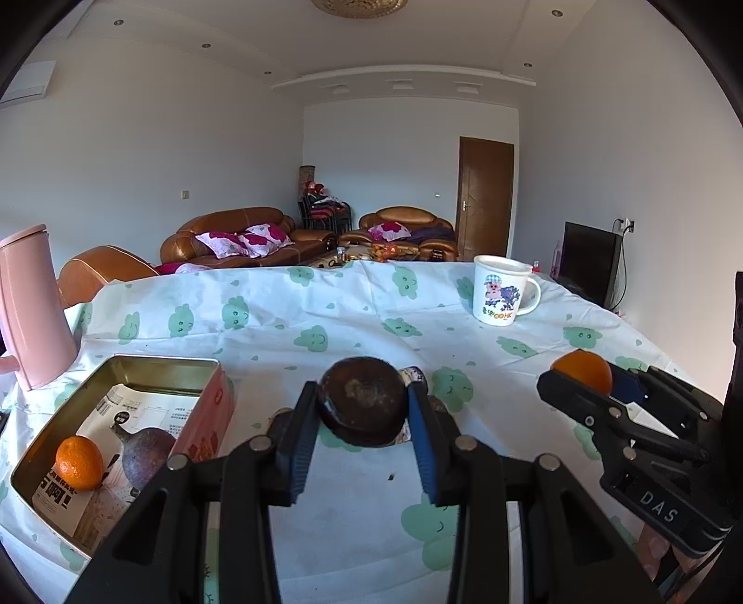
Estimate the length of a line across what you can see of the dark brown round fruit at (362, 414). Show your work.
True span ~ 3.7 cm
Opposite edges: (362, 356), (362, 447)
Apparent span = 447 - 356 = 91 px
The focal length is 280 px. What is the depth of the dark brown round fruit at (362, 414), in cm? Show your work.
Depth = focal length * true span / apparent span = 280 * 3.7 / 91 = 11.4 cm
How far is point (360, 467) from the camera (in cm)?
18.7
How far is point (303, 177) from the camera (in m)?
4.351
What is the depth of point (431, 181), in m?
3.950
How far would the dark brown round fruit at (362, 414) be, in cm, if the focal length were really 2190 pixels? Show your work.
Depth = focal length * true span / apparent span = 2190 * 3.7 / 91 = 89.0 cm
